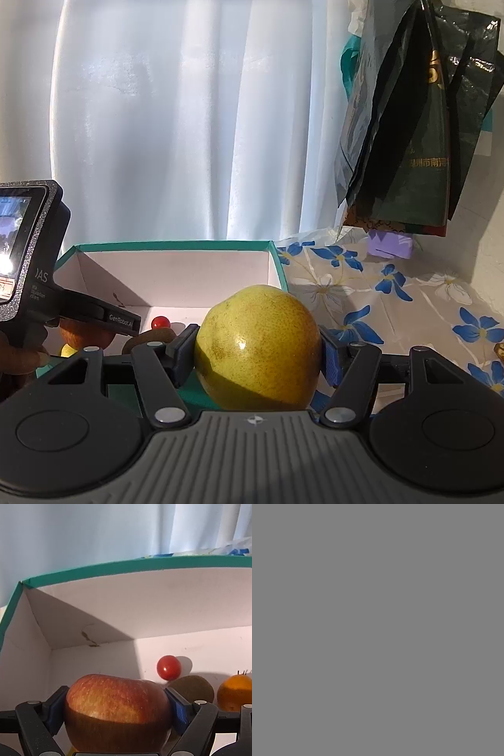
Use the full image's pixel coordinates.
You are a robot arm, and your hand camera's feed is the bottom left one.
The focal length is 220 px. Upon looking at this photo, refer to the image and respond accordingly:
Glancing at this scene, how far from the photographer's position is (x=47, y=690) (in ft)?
0.757

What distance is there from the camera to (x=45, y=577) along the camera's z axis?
194 mm

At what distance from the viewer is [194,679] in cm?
19.2

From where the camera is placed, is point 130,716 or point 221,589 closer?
point 130,716

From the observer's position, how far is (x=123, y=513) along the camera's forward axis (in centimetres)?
33.6

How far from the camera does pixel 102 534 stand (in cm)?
35.1

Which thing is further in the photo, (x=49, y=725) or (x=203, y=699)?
(x=203, y=699)

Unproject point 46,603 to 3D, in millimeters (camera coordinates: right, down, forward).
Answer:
(-80, -27, 216)

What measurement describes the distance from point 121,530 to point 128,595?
19.1 centimetres

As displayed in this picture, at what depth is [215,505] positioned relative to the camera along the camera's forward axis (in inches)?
14.14

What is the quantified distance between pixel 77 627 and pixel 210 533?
1.112ft

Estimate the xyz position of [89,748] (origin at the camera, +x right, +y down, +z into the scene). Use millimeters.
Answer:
(-17, 56, 96)

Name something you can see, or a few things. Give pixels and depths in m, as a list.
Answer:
- kiwi (193, 688): 0.185 m
- box (145, 565): 0.203 m
- apple (117, 709): 0.099 m

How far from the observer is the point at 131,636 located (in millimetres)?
269

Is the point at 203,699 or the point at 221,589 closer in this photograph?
the point at 203,699

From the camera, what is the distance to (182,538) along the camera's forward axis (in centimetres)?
40.6

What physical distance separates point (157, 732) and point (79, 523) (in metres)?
0.321

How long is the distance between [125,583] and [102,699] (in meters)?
0.136
